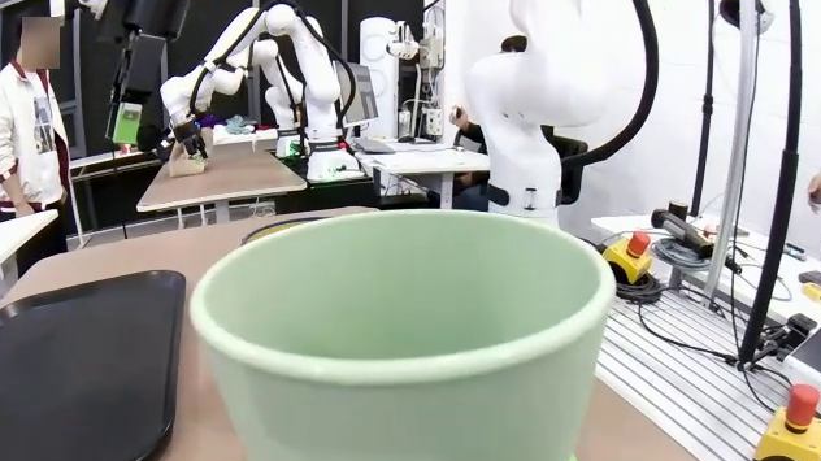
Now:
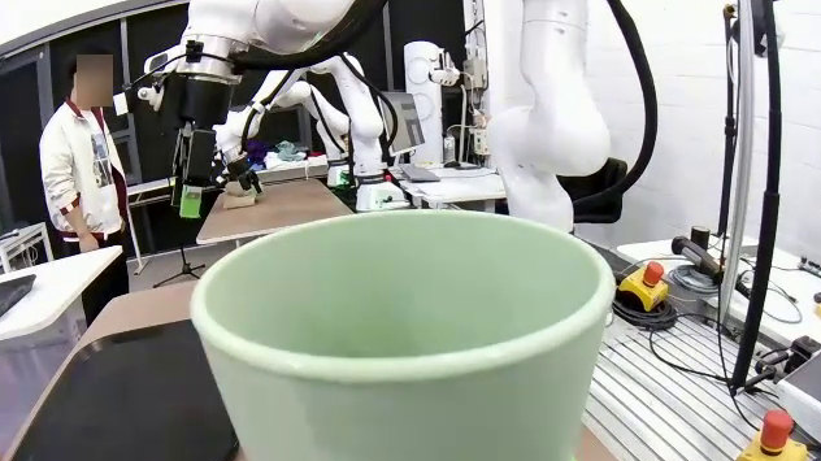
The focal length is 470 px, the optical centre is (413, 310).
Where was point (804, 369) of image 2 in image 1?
[805, 346]
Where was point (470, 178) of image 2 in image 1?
[427, 152]
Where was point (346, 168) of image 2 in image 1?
[296, 138]
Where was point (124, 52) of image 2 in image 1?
[75, 25]
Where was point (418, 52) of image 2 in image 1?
[375, 29]
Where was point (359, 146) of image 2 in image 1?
[313, 111]
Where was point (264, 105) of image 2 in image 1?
[216, 65]
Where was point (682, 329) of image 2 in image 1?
[668, 303]
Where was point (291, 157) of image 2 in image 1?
[239, 130]
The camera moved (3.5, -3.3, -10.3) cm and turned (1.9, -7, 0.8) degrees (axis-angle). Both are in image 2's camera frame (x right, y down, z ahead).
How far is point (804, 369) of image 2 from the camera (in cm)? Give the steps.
Match in image 1: (805, 346)
Lens distortion: too large to triangulate
Estimated depth ≈ 55.8 cm
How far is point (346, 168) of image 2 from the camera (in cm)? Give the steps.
Match in image 1: (296, 138)
Lens distortion: too large to triangulate
Estimated depth ≈ 240.1 cm
